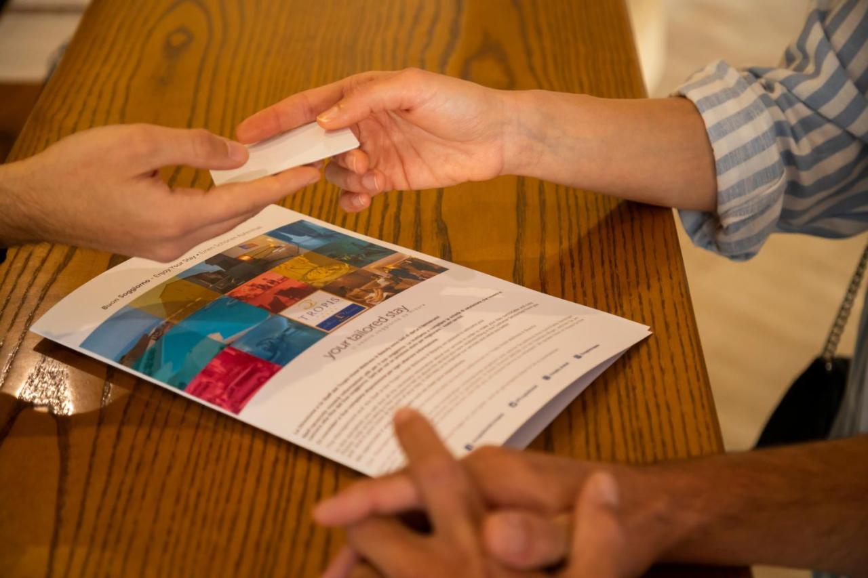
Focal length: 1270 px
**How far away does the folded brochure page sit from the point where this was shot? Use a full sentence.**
The camera is separated from the folded brochure page by 28.9 inches.

